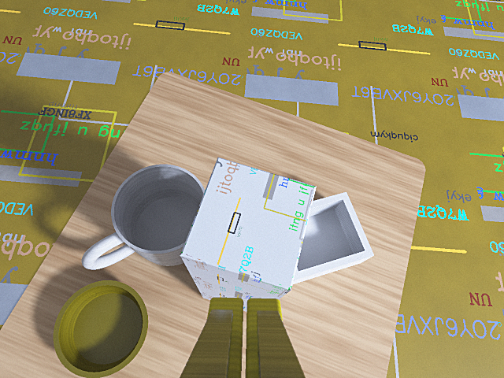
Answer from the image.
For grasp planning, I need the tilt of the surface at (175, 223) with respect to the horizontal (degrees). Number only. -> 0
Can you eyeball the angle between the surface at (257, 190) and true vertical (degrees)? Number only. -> 90
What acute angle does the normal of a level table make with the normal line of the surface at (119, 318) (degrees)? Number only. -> 0
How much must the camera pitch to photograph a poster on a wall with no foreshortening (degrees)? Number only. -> 67
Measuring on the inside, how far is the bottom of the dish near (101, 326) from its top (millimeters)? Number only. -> 18
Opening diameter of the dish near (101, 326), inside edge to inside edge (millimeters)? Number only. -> 63
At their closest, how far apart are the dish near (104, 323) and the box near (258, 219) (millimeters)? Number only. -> 45
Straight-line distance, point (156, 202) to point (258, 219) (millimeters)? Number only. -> 201
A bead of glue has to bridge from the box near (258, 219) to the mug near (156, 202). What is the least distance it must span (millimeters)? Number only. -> 12
